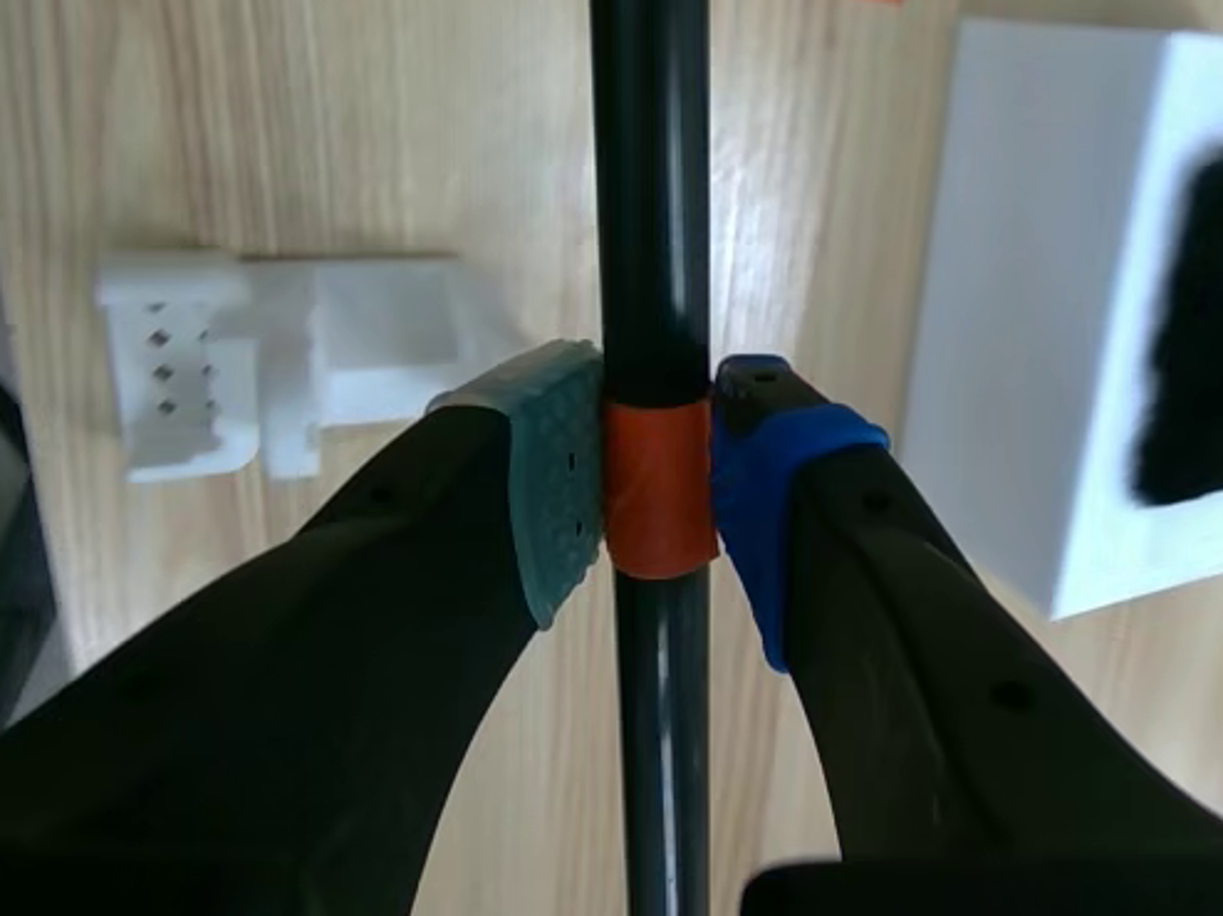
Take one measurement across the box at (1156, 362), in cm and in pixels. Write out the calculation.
Actual size ~ 15.1 cm
Endpoints: (1122, 598), (1204, 34)
Apparent size = sqrt((1204 - 1122)**2 + (598 - 34)**2) = 570 px
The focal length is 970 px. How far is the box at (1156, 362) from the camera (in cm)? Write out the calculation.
Distance from the camera = focal length * actual size / apparent size = 970 * 15.1 / 570 = 25.7 cm
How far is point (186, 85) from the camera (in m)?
0.201
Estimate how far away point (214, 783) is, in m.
0.057
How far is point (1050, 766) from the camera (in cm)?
6.1
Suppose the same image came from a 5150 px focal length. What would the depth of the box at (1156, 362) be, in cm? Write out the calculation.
Distance from the camera = focal length * actual size / apparent size = 5150 * 15.1 / 570 = 136.4 cm
